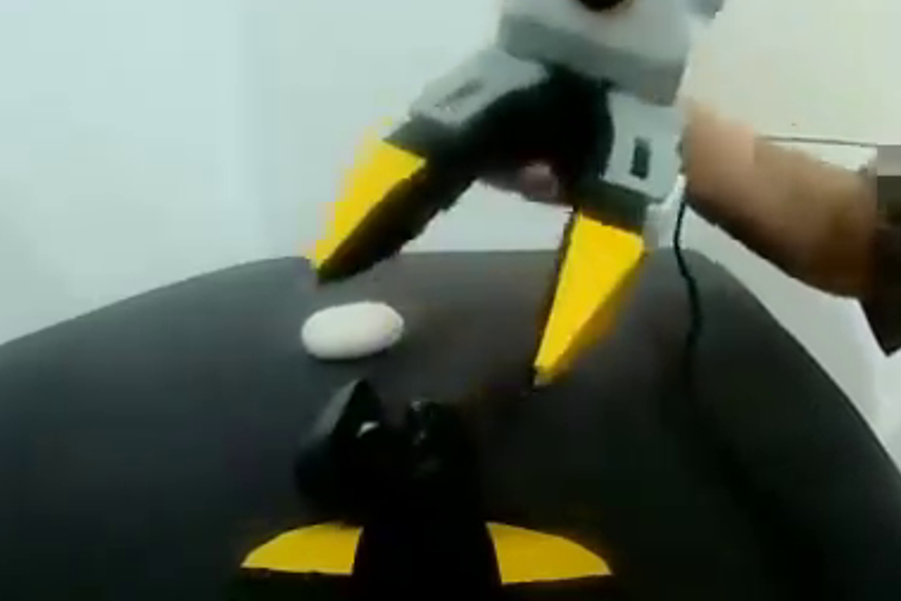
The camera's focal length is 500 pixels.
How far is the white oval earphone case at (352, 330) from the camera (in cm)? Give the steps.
True size ≈ 6.5 cm
Endpoints: (300, 339), (405, 322)
Size in pixels = √((405 - 300)² + (339 - 322)²) = 106 px
Distance = focal length × true size / size in pixels = 500 × 6.5 / 106 = 30.7 cm
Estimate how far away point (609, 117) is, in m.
0.17
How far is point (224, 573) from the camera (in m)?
0.12
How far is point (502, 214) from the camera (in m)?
0.66
